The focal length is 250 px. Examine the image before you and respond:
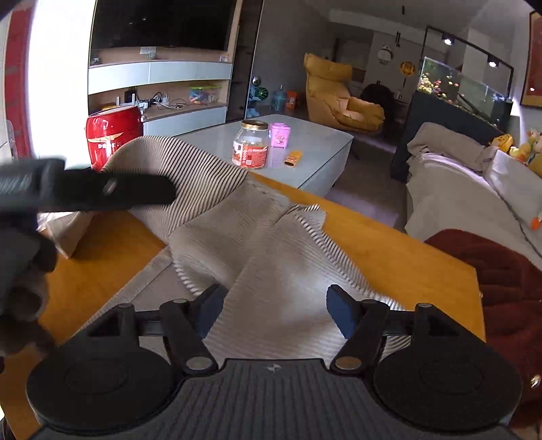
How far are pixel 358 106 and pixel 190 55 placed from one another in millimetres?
1772

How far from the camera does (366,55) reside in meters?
4.640

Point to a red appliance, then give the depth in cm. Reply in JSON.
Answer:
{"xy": [112, 135], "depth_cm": 75.8}

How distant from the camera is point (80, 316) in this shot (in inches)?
7.19

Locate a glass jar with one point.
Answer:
(250,145)

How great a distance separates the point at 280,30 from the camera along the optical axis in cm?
291.0

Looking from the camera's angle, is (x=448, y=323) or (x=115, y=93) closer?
(x=448, y=323)

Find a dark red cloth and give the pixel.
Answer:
[501,270]

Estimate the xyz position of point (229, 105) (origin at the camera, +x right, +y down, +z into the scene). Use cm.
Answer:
(-54.4, -152.4, 279.9)

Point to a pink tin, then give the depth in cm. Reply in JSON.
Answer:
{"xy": [279, 135], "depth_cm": 97.8}

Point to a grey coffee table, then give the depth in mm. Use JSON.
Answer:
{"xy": [322, 142], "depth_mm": 1201}

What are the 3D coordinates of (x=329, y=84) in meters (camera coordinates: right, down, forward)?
(0.596, -1.558, 2.335)

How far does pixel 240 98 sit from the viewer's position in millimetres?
2871

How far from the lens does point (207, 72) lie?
219.3cm

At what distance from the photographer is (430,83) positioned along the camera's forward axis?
1647 millimetres

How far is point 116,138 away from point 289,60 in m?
3.827

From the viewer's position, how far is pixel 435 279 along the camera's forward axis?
308mm

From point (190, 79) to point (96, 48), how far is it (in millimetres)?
1070

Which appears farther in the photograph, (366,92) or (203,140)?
(366,92)

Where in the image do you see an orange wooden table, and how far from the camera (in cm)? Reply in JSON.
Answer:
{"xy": [389, 250], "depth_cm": 34.7}

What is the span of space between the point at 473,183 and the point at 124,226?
1.584 m

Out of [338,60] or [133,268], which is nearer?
[133,268]

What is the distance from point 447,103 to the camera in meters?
1.599
